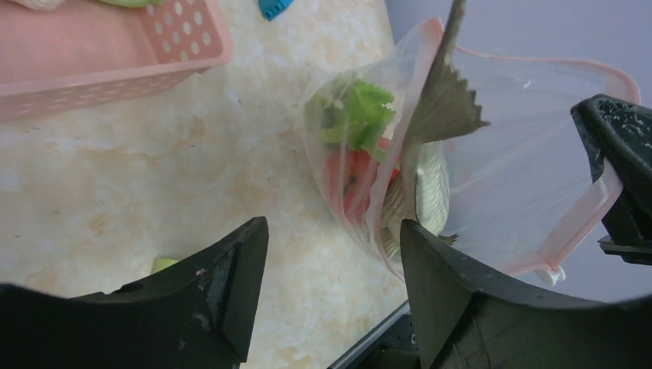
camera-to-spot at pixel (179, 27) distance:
246 mm
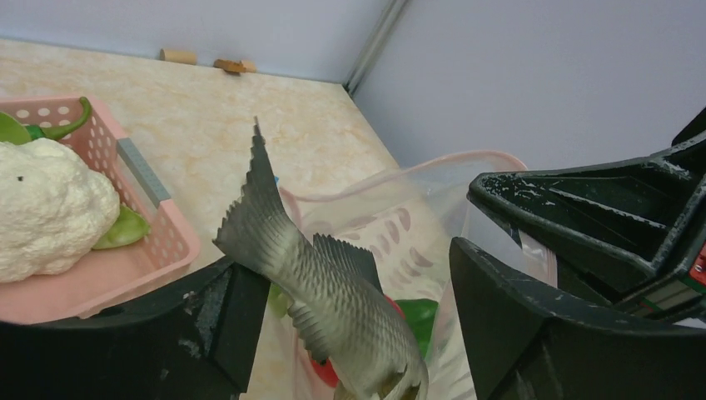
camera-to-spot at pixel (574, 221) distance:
162 mm
